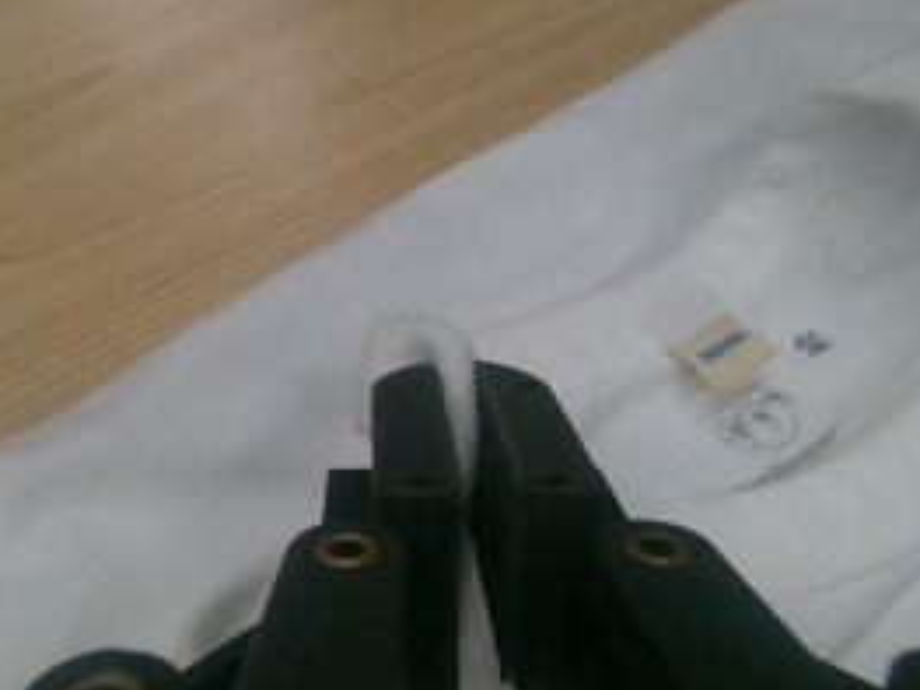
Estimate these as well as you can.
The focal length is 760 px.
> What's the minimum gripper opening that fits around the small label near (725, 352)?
Roughly 11 millimeters.
